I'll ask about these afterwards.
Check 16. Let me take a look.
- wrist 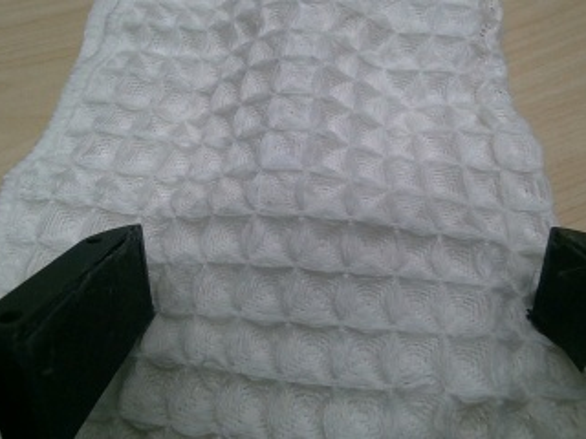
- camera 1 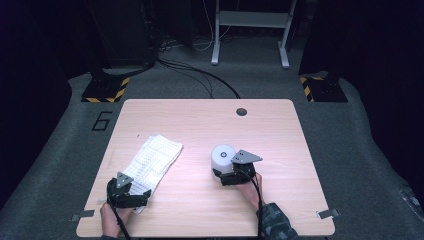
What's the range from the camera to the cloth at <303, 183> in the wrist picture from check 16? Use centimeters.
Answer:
10.0
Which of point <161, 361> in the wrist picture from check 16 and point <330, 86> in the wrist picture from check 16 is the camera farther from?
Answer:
point <330, 86> in the wrist picture from check 16
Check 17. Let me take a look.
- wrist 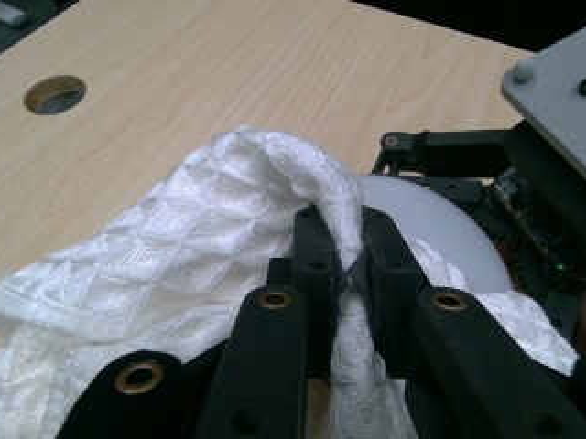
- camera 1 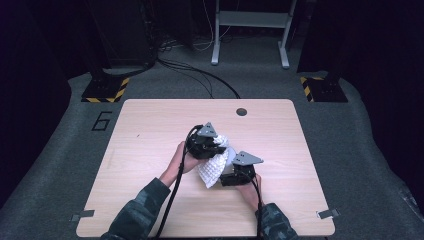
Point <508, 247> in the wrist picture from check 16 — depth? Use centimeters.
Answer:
9.7
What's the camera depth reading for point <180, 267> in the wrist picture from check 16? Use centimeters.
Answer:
9.9
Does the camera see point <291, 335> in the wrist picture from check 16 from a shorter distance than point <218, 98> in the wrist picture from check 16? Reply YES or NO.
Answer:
YES.
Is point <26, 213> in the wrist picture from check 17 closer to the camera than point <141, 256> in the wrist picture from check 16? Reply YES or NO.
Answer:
NO.
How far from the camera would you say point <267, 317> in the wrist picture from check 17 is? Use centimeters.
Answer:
6.8
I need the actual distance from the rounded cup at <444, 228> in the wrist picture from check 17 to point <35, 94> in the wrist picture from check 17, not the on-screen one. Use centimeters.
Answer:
36.7
